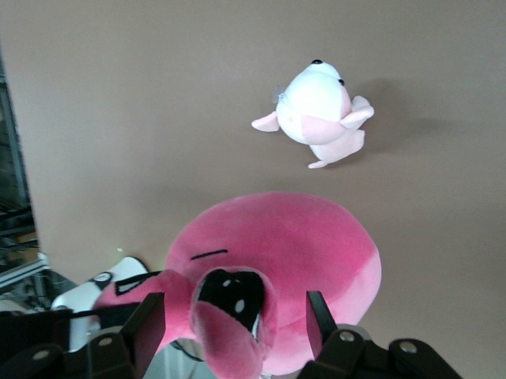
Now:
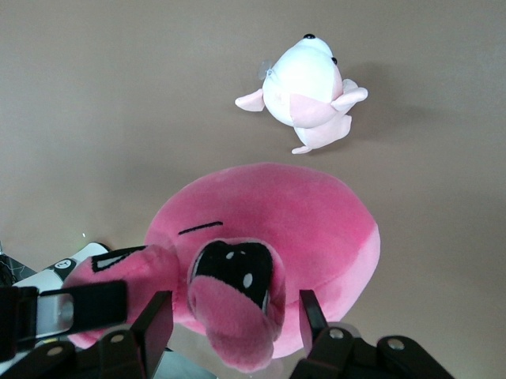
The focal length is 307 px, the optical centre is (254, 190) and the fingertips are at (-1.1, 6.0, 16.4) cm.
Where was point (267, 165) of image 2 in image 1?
[272, 194]
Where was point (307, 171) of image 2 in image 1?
[310, 199]
